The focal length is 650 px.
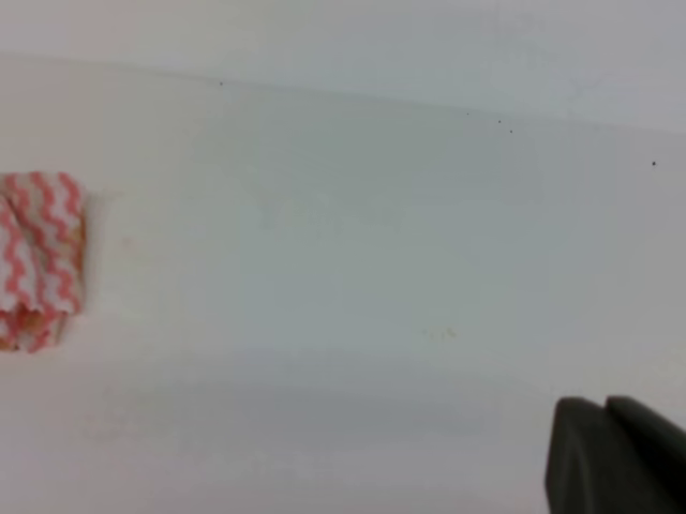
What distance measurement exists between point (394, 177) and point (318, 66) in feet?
0.444

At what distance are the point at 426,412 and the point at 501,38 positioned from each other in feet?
1.124

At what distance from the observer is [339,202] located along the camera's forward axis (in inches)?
18.65

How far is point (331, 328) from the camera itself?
383 millimetres

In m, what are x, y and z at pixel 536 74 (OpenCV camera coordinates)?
(0.176, -0.173, 0.563)

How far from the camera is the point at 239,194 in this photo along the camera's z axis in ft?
1.509

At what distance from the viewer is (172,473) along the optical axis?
0.296 meters

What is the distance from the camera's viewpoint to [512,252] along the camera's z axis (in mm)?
465

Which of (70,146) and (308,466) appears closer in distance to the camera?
(308,466)

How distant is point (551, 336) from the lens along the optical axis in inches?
16.22

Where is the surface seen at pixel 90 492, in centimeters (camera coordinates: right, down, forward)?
(-10.3, 9.3, 28.2)

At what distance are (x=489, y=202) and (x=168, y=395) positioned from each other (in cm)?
29.1

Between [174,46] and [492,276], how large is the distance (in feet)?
1.100

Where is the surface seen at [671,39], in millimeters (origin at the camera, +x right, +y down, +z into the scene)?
(278, -194, 535)

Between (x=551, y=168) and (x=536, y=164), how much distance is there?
0.041 feet

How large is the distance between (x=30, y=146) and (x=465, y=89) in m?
0.354

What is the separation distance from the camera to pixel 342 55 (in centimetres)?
55.9

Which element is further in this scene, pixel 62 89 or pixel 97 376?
pixel 62 89

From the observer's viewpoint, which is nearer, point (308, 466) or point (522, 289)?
point (308, 466)

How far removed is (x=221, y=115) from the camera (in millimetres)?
532

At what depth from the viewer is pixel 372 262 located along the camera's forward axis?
432 millimetres
